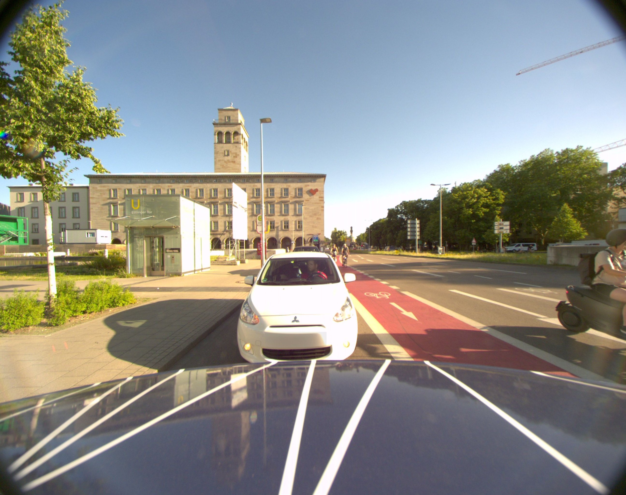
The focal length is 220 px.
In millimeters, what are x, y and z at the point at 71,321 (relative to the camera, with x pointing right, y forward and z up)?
(-5054, 4577, -1489)

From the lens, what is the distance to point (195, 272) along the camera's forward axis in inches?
509

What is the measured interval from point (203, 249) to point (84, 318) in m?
9.22

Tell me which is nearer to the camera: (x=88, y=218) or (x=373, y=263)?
(x=373, y=263)

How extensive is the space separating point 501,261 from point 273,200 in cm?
4827

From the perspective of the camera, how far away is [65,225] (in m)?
58.4

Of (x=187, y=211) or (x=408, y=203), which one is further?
(x=408, y=203)

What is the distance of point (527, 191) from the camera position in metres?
57.2

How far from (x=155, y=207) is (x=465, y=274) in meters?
16.4

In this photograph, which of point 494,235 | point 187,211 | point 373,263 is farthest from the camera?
point 494,235

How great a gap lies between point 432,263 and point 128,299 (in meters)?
19.6

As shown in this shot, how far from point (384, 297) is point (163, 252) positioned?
35.9ft

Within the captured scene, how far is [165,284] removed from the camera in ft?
31.7

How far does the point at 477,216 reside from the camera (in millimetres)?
51101

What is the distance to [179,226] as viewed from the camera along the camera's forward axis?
11295 millimetres

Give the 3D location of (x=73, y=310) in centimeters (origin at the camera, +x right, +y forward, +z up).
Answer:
(-523, 477, -132)

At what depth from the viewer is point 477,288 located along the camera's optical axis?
26.1ft

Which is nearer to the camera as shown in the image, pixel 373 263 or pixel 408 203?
pixel 373 263

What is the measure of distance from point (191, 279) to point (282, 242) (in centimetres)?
4480

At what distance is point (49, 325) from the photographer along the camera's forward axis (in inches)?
168

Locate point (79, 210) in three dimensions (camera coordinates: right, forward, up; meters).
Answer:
(-62.73, 58.70, 10.60)

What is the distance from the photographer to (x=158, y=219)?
443 inches

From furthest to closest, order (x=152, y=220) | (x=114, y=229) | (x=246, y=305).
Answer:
1. (x=114, y=229)
2. (x=152, y=220)
3. (x=246, y=305)
